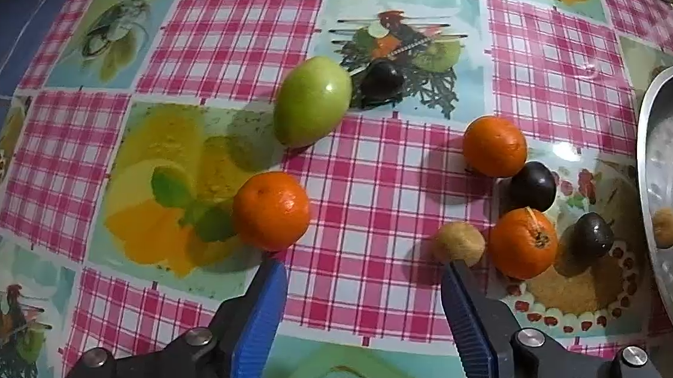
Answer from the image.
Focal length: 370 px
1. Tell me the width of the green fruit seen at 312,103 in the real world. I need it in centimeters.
3.7 cm
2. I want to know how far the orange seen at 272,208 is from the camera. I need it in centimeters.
16.7 cm
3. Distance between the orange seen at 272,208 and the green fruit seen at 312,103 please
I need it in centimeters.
5.8 cm
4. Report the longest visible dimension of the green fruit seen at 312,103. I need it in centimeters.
5.2 cm
